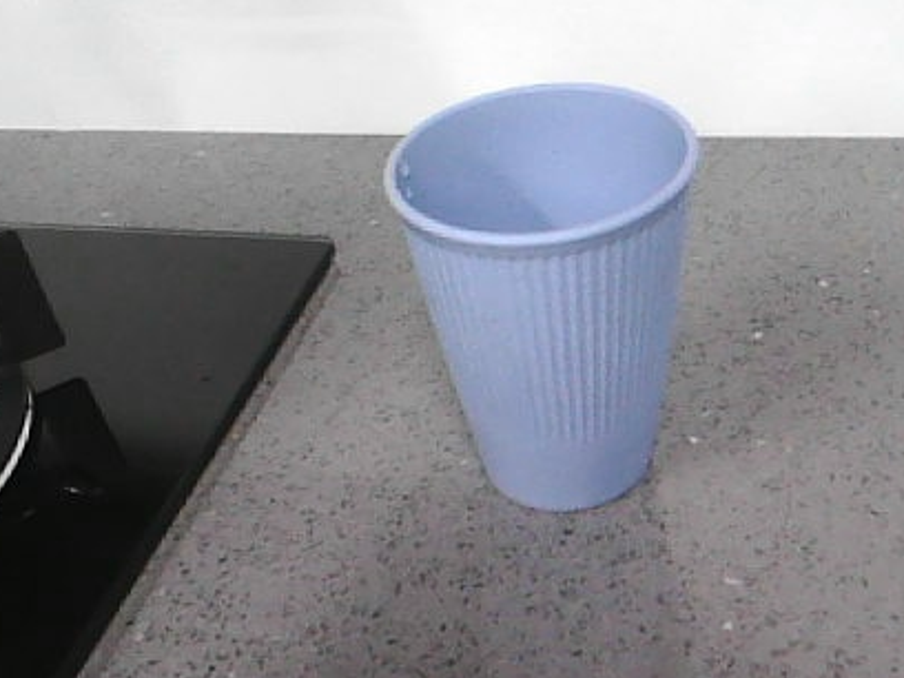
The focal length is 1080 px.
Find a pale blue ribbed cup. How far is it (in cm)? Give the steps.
Position in the image: (535, 196)
Opposite edges: (514, 89), (648, 467)
Size in pixels = √((648 - 514)² + (467 - 89)²) = 401 px
Actual size ≈ 12.0 cm
Distance = focal length · actual size / size in pixels = 1080 · 12.0 / 401 = 32.3 cm
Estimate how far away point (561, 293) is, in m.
0.268
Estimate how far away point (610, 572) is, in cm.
32.4
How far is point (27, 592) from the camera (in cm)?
33.6
